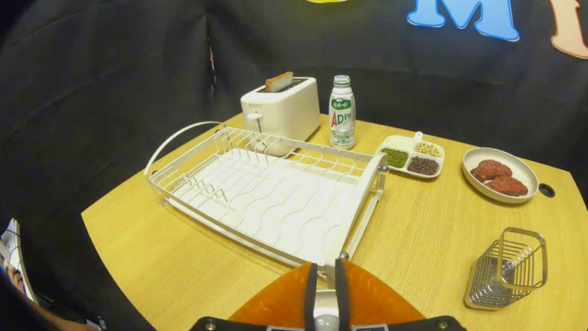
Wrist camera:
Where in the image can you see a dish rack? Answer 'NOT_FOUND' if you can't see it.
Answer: column 264, row 147
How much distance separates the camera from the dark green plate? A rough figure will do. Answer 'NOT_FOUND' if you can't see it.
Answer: NOT_FOUND
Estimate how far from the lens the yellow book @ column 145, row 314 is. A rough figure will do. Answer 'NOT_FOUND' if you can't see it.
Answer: NOT_FOUND
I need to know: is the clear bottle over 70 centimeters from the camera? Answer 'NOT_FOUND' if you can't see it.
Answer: NOT_FOUND
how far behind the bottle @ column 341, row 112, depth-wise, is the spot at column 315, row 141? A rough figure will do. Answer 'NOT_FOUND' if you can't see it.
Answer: 12 centimeters.
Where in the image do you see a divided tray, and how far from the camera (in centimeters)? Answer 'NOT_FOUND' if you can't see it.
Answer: column 412, row 156, 52 centimeters
